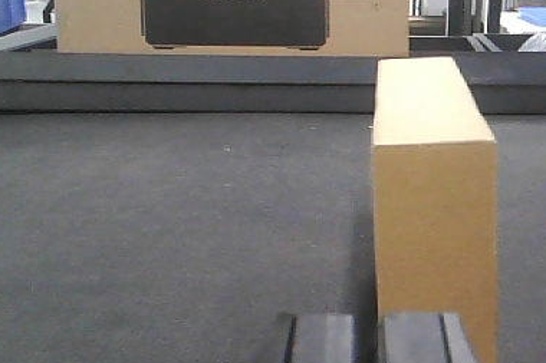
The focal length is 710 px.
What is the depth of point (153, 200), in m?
0.651
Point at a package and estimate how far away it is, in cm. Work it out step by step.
Location: (436, 224)
Opposite edges: (374, 220), (496, 220)
Span in the image = 496 − 374 = 122 px
Physical span ≈ 5.3 cm
Depth = focal length × physical span ÷ span in the image = 710 × 5.3 ÷ 122 = 30.8 cm
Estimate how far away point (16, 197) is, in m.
0.661
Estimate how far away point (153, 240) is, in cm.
56.6
